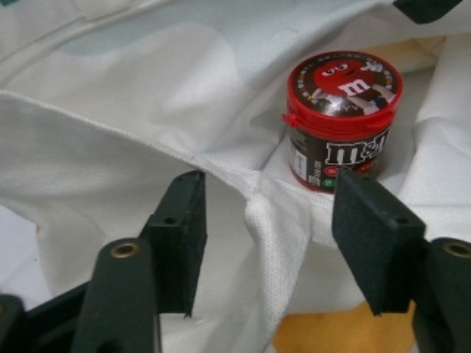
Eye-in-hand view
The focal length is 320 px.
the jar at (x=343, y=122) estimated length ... 3.5 in
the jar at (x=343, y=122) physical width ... 2.3 in
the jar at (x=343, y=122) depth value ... 6.6 in
